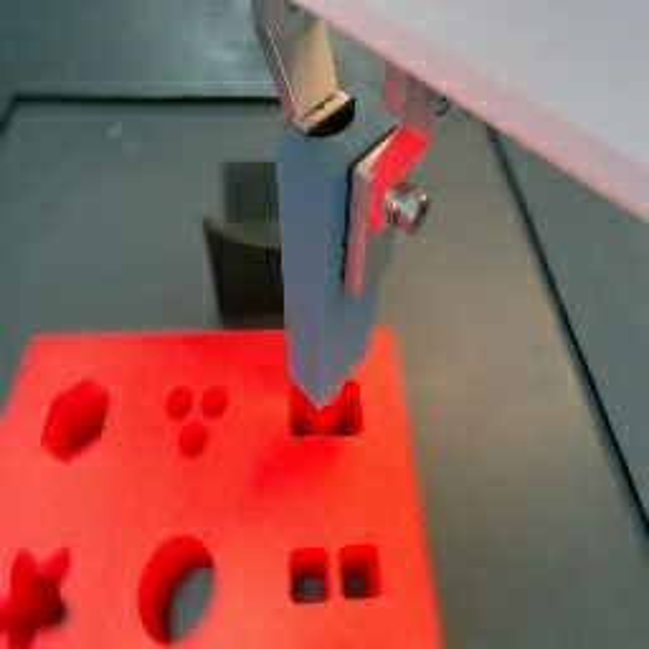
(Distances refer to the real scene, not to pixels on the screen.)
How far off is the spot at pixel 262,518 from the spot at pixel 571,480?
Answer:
Approx. 21.3cm.
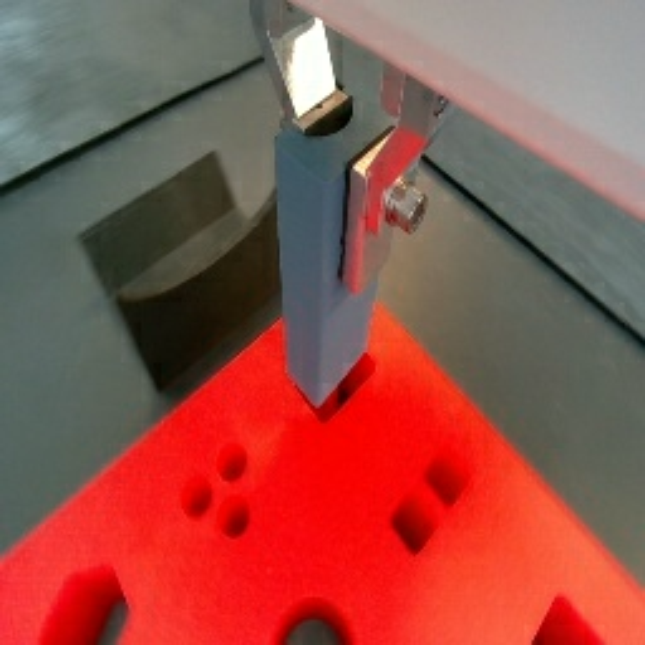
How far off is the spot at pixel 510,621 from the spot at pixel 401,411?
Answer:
Approx. 8.2cm.
